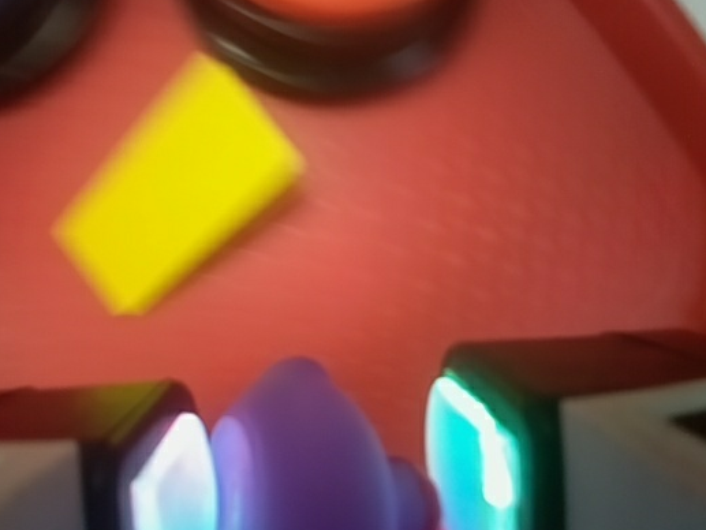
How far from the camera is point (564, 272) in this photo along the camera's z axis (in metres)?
0.130

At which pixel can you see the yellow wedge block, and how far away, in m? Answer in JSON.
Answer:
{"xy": [180, 183], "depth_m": 0.104}

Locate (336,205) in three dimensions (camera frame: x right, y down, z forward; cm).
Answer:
(-0.4, -1.6, 12.5)

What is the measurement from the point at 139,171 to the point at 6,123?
2.10 inches

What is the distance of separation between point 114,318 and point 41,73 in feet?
0.241

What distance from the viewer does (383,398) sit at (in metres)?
0.124

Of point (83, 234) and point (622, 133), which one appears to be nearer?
point (83, 234)

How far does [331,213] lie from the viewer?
0.125 m

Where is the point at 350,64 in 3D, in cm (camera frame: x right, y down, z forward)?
(0.0, -5.1, 11.2)

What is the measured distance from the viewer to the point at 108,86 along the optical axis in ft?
0.397

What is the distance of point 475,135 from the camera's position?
129 millimetres

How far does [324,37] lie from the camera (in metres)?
0.103

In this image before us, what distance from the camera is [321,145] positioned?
0.125 meters

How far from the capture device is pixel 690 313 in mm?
133

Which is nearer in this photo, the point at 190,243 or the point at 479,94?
the point at 190,243
